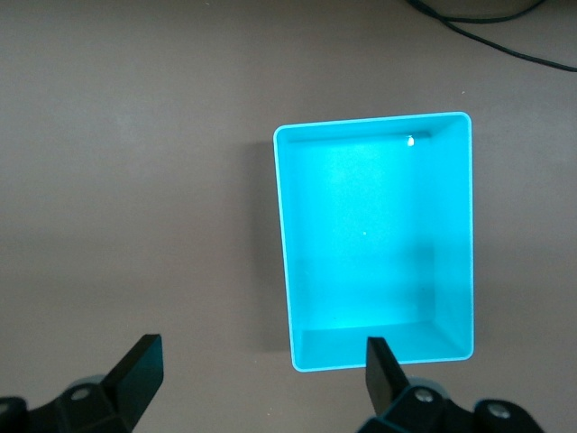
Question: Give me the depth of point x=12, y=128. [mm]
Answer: 518 millimetres

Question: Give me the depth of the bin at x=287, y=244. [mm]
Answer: 448 millimetres

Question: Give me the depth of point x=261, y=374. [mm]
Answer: 561 millimetres

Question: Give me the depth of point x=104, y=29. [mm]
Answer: 500 millimetres

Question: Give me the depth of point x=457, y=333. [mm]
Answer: 471 millimetres

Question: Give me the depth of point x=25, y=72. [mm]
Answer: 508 millimetres

